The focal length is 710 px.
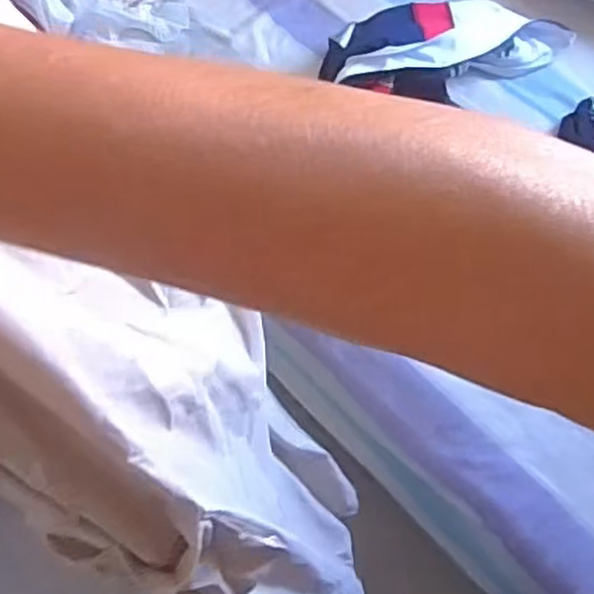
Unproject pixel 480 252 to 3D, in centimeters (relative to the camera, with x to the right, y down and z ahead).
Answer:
(4.0, -1.0, 14.9)

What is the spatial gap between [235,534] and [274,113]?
1.441 ft

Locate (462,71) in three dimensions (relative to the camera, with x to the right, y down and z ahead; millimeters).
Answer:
(302, -414, 1222)

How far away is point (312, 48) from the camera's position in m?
1.288

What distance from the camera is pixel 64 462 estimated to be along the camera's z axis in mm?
405

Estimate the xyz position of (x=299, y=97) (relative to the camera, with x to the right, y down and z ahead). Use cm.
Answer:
(0.1, -4.4, 15.3)

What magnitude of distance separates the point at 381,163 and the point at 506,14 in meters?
1.196

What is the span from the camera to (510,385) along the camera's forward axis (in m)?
0.162

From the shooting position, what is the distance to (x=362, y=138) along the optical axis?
14.6 centimetres

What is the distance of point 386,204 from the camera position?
0.145 metres

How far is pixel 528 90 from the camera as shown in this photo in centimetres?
118.8

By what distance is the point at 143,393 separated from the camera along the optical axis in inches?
17.29

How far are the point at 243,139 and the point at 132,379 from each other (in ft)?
0.994

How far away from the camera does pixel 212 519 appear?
51.2cm

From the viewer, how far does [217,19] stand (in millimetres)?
1343
